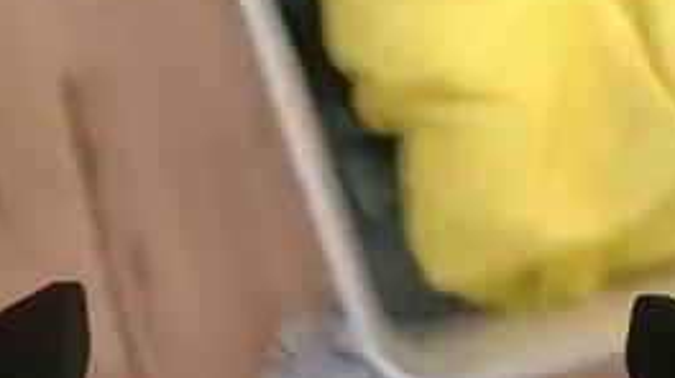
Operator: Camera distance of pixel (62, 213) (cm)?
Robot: 44.3 centimetres
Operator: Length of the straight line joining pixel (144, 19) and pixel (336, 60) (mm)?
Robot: 192 millimetres
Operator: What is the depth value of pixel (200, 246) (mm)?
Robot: 444 millimetres
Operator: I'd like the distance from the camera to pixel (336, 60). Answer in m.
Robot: 0.313 metres
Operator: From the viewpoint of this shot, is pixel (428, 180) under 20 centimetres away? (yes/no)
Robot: No
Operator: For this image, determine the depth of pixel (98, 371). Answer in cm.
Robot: 43.0 centimetres
